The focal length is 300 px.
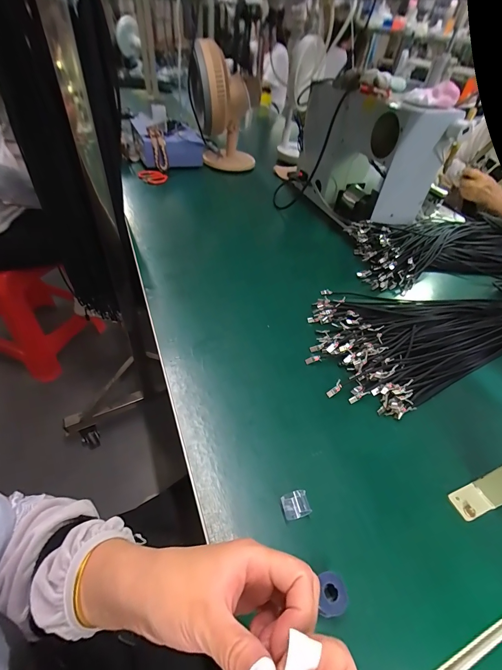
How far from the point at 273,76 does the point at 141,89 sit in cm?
97.4

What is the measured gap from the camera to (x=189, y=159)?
0.996 m

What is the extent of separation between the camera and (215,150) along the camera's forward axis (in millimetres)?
1113

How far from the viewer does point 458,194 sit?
0.924 m

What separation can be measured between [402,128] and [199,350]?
59.6cm

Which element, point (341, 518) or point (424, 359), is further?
point (424, 359)

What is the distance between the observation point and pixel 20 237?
920mm

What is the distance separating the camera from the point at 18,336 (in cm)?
114.2

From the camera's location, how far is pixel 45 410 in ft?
4.291

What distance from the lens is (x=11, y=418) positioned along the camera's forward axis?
1.283 m

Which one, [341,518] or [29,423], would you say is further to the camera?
[29,423]

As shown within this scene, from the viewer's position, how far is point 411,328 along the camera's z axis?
0.531m

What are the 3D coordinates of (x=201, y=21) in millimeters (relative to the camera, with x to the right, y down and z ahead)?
(-255, -1620, 1556)

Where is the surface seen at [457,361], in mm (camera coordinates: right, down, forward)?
(344, 44, 501)

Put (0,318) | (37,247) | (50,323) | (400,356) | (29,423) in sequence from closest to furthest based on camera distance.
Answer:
(400,356) → (37,247) → (0,318) → (29,423) → (50,323)

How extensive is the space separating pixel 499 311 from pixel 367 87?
1.956 ft

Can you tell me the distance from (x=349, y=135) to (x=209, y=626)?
90.0 cm

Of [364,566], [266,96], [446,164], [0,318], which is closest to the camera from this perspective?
[364,566]

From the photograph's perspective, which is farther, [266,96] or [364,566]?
[266,96]

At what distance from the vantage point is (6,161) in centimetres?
89.2

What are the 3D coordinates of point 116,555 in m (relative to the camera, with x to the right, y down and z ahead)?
(-0.098, 0.160, 0.219)

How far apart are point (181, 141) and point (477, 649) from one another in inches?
46.88

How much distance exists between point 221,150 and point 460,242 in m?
0.861
